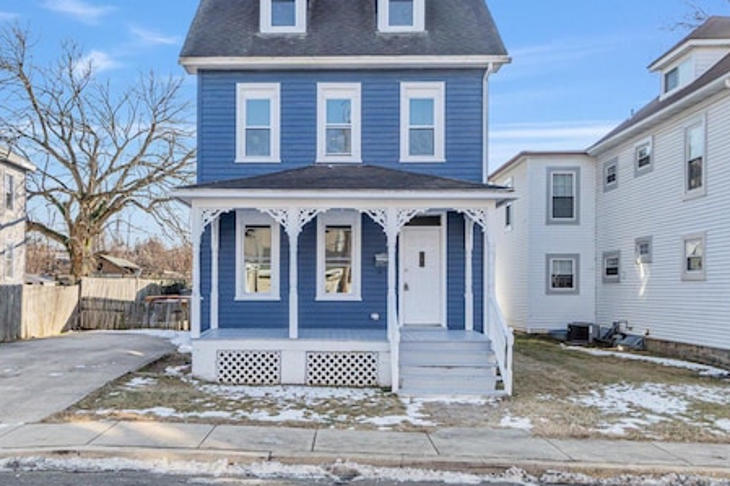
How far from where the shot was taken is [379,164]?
1359 centimetres

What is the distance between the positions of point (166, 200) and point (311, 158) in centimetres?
1766

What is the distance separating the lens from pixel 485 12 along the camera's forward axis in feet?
48.1

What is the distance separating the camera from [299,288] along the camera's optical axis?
43.4ft

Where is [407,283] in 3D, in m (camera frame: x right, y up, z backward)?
(0.82, -0.80, -13.50)

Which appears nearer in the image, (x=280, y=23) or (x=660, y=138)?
(x=280, y=23)

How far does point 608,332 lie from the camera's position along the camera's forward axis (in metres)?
19.8

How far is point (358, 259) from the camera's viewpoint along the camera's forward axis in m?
13.4

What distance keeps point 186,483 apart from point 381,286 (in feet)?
24.5

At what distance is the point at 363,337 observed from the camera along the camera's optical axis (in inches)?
471

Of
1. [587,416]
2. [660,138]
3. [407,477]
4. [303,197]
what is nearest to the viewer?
[407,477]

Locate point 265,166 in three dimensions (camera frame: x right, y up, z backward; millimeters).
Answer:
(-2015, 1550, -13425)

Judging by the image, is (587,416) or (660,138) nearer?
(587,416)

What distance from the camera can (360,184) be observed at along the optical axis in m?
12.0

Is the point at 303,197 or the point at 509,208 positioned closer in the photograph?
the point at 303,197

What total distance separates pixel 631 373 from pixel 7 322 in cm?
1465

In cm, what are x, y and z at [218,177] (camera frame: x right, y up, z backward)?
(-296, 131, -1332)

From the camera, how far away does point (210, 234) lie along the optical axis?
13.1 metres

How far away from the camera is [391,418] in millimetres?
9252

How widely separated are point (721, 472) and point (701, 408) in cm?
356

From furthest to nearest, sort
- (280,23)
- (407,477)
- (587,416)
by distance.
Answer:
1. (280,23)
2. (587,416)
3. (407,477)

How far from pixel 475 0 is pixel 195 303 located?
902 centimetres

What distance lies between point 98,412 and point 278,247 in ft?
17.2
